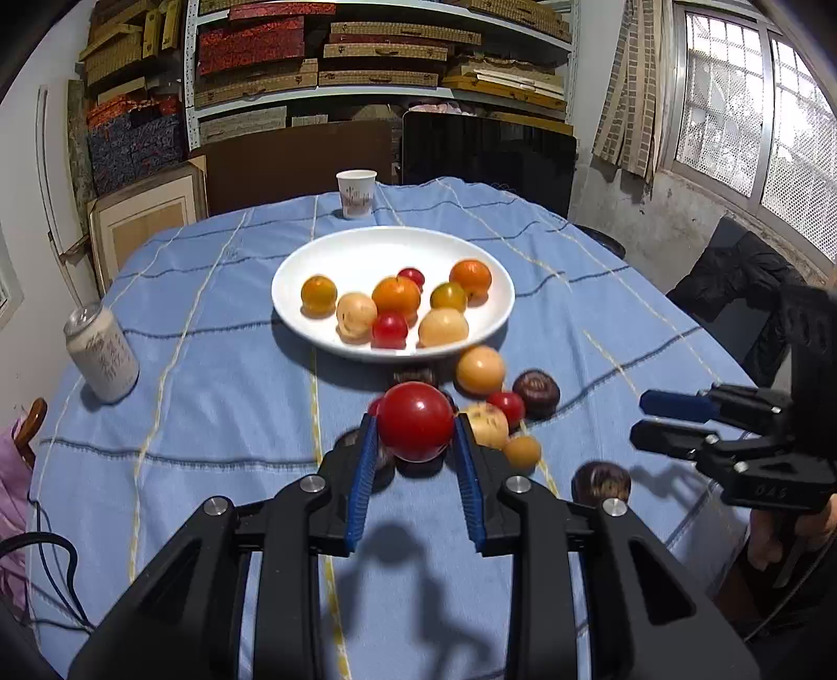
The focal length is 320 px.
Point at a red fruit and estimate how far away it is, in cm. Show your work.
Location: (415, 426)
Endpoints: (415, 382), (415, 463)
Size in pixels = 463 − 382 = 81 px
Real size ≈ 3.0 cm
Distance = focal length × real size / size in pixels = 320 × 3.0 / 81 = 11.9 cm
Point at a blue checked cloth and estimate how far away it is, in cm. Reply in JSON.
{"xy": [219, 376], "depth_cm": 25.6}
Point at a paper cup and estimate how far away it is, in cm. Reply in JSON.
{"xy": [355, 193], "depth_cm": 51.1}
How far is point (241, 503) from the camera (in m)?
0.175
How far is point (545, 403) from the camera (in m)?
0.238
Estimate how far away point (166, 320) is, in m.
0.309
